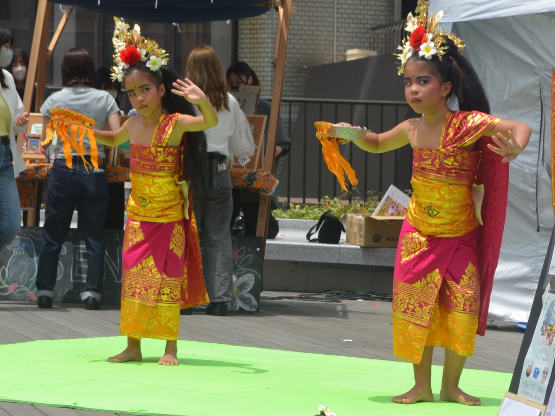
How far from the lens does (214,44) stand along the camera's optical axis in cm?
2315

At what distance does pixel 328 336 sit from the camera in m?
10.6

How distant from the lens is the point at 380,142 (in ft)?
24.4

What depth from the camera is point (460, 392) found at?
22.8 ft

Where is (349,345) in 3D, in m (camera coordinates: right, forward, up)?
(0.48, 10.05, -0.92)

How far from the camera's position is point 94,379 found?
745 centimetres

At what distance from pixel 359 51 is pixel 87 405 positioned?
59.4 feet

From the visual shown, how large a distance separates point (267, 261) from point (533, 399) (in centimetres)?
954

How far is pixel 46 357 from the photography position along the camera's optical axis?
28.0 ft

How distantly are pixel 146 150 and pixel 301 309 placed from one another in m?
4.63

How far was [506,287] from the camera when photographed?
11.7 metres

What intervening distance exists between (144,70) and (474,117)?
2.30 metres

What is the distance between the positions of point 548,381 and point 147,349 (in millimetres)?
4377

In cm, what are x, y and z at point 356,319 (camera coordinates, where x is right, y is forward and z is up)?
(62, 1197, -88)

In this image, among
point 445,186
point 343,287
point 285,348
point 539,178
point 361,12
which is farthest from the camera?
point 361,12

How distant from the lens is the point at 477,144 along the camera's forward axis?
7150 mm

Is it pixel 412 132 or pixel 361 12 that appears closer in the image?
pixel 412 132

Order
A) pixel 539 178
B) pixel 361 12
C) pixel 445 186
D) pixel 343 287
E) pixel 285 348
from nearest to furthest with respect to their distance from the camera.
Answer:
1. pixel 445 186
2. pixel 285 348
3. pixel 539 178
4. pixel 343 287
5. pixel 361 12

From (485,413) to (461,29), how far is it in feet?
18.2

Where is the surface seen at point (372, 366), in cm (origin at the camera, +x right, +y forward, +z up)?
(55, 875, -92)

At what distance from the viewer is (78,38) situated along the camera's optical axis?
2302 cm

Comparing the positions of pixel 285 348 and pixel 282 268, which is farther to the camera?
pixel 282 268
